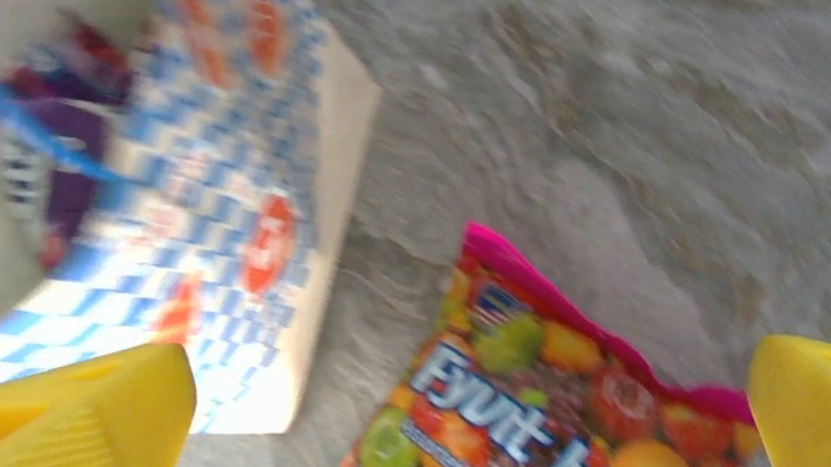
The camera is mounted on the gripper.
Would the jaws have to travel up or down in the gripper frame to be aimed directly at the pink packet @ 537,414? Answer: Down
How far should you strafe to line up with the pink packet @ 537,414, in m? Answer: Right by 0.04 m
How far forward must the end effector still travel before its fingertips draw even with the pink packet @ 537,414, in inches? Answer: 6 in
